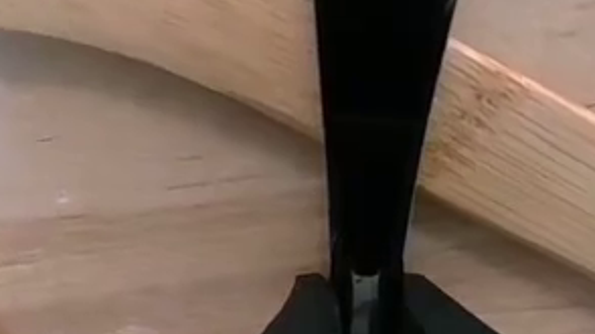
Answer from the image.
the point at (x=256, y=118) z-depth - 10.4 cm
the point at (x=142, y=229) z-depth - 11.0 cm
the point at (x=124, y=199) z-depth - 10.8 cm
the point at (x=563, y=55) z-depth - 10.1 cm
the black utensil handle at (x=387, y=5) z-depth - 9.4 cm
